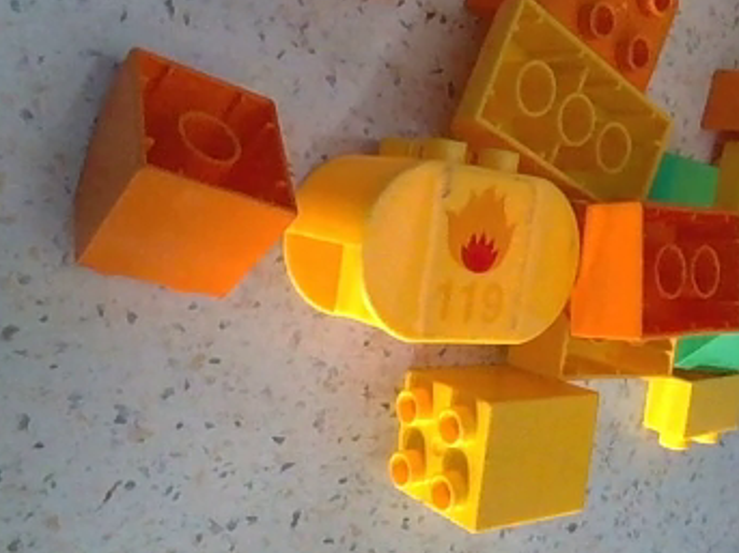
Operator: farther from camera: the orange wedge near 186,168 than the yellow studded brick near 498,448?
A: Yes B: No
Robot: B
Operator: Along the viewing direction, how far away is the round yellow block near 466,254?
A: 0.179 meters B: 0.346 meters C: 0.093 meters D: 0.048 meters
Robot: A
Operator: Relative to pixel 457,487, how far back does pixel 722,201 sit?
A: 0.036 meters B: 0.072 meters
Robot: B
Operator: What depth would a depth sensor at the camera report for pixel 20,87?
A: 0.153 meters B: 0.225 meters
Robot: A
